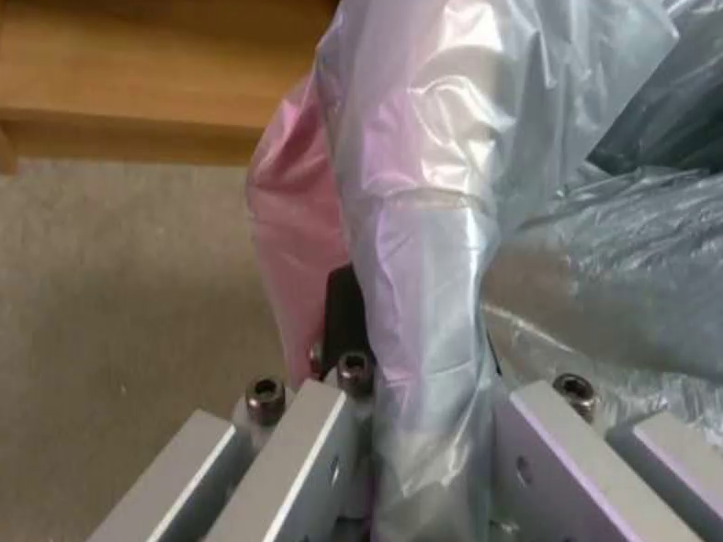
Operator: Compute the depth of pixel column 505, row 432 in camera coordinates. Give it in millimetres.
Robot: 93 millimetres.
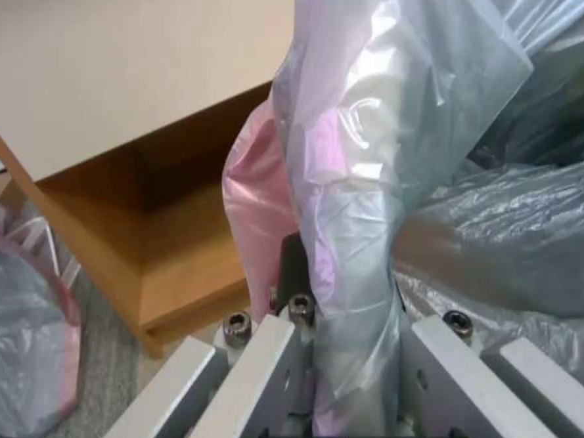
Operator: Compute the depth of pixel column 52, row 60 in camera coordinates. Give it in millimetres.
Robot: 271 millimetres.
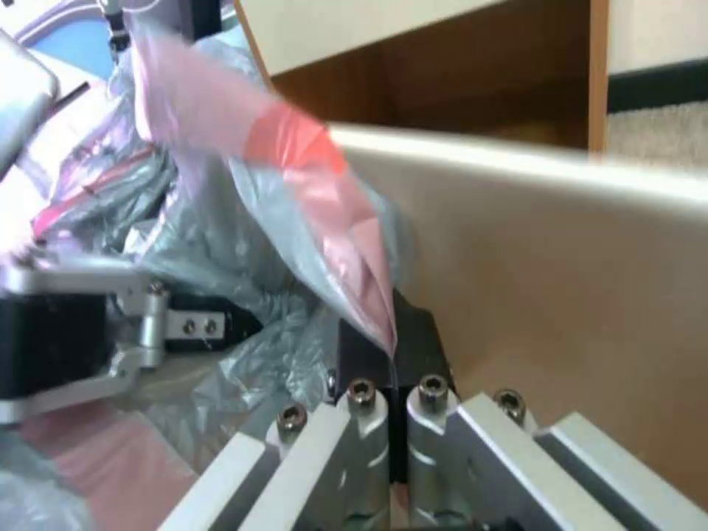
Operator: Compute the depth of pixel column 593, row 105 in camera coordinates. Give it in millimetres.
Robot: 340 millimetres.
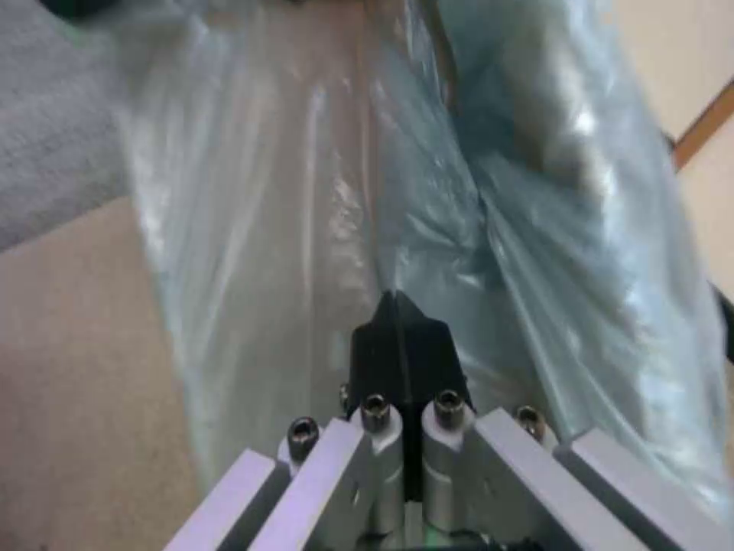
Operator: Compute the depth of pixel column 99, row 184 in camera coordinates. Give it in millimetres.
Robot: 487 millimetres.
